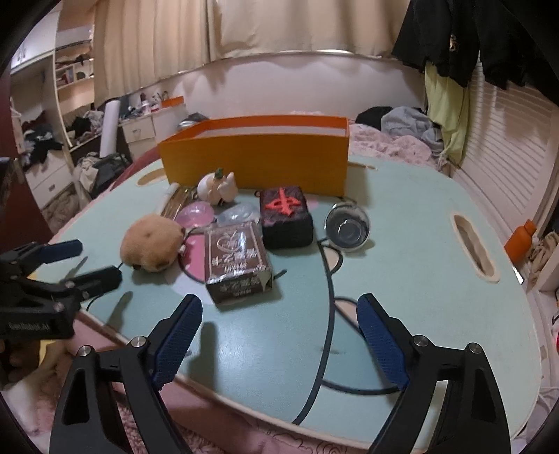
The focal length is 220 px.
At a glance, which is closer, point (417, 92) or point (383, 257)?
point (383, 257)

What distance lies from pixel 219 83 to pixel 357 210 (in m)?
1.733

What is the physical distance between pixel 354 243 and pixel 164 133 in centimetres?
172.6

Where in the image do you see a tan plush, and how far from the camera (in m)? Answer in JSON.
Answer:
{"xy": [152, 248], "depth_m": 0.138}

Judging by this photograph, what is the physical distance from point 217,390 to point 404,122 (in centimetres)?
136.0

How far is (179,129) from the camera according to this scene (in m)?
1.439

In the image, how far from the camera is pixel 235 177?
0.793 ft

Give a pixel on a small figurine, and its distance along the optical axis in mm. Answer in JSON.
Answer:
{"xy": [217, 187], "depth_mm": 197}

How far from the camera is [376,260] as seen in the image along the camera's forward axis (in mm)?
149

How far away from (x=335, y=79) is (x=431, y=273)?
150.5 cm

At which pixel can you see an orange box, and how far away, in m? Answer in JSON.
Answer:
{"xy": [259, 161], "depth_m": 0.220}

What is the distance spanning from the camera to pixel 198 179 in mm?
257

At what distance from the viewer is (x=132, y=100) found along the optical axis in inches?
57.93

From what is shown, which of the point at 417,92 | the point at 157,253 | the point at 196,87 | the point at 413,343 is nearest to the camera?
the point at 413,343

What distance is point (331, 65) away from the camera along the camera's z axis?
1.063 metres

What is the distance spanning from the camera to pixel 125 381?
44 mm

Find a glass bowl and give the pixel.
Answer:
[348,227]

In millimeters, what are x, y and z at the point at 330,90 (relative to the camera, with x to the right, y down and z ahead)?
(358, -1010, 1191)

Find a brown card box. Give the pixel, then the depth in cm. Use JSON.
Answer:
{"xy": [238, 262], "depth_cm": 12.9}

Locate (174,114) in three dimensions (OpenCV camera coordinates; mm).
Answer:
(-835, -994, 1381)

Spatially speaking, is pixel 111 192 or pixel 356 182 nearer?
pixel 356 182

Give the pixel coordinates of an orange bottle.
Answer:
(521,241)

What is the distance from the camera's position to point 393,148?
82.3 cm
